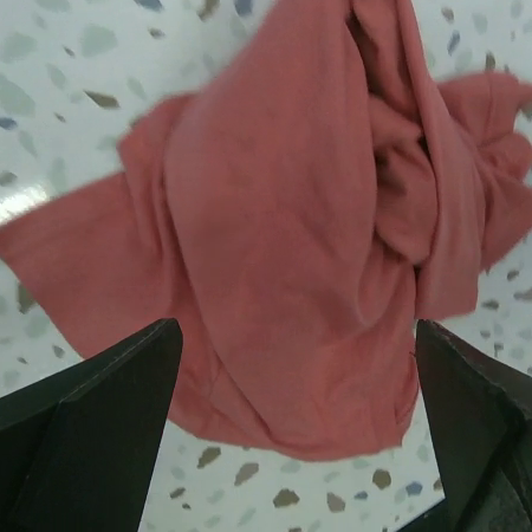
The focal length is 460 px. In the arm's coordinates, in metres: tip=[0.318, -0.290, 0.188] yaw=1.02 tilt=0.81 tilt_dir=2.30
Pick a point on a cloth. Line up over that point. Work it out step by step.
Cloth: at (318, 201)
Spot straight below the gripper: (247, 281)
Offset right in the picture ≈ 0.031 m
Offset up in the picture ≈ 0.044 m
Picture right, in the arm's axes = (cos(yaw), sin(yaw)) = (cos(1.02), sin(1.02)) = (0.523, 0.852)
Picture up, in the arm's axes = (-sin(yaw), cos(yaw)) = (-0.852, 0.523)
Move = offset right × picture right + offset up × picture up = 0.031 × (0.523, 0.852) + 0.044 × (-0.852, 0.523) = (-0.021, 0.049) m
Target = tip + move = (0.318, -0.290) + (-0.021, 0.049) = (0.297, -0.241) m
Length of the move = √((-0.021)² + 0.049²) = 0.053 m
Lined up before the move (within 0.02 m)? 0.053 ≥ 0.02, so no
